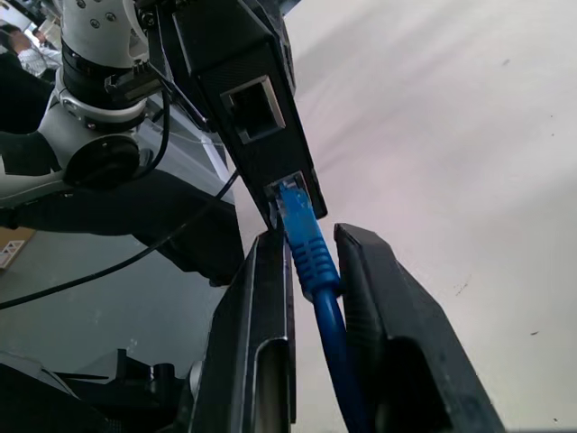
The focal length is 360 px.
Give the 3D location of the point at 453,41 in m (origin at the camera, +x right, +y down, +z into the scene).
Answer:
(0.132, -0.136, 0.274)

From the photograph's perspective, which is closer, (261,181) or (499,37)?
(261,181)

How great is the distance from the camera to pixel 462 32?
27.3 cm

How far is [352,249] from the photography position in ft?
0.267

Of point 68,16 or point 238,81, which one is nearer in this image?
point 238,81

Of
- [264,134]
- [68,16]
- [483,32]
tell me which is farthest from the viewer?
[483,32]

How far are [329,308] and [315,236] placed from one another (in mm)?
20

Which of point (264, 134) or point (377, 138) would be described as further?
point (377, 138)

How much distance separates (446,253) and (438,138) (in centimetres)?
8.5

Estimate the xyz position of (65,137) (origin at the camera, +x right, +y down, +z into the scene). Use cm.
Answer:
(-15.8, -5.7, 25.5)

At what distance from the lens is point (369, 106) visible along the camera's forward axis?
0.983 feet

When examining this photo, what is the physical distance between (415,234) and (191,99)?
0.544 ft

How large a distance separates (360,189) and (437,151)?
5.8 centimetres

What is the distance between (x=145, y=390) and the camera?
17.95 inches

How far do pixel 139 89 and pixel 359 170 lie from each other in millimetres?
168

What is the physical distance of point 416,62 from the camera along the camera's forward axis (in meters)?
0.289

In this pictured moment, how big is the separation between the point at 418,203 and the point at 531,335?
0.095 metres

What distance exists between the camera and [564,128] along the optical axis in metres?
0.192

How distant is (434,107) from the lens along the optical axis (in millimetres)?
256

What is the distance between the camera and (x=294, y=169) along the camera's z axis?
96mm

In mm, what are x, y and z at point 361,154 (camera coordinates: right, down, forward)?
(61, -48, 278)

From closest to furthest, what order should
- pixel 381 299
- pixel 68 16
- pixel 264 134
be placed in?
pixel 381 299 → pixel 264 134 → pixel 68 16

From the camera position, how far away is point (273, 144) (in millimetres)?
91
